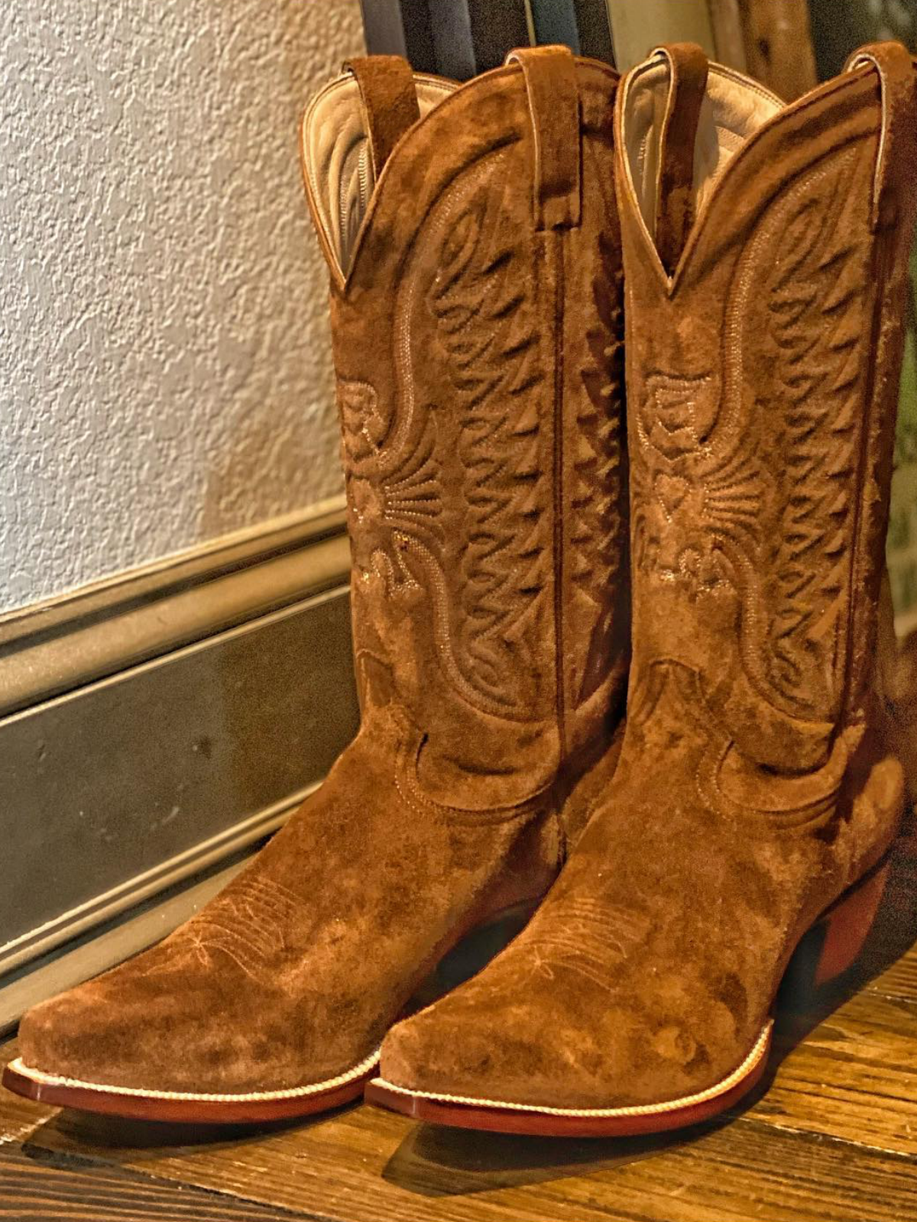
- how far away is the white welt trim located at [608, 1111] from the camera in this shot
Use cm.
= 71.6
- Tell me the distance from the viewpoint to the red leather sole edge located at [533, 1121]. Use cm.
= 71.3
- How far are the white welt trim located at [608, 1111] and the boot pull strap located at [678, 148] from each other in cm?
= 34.9
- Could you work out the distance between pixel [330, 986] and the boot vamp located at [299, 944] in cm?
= 2.1
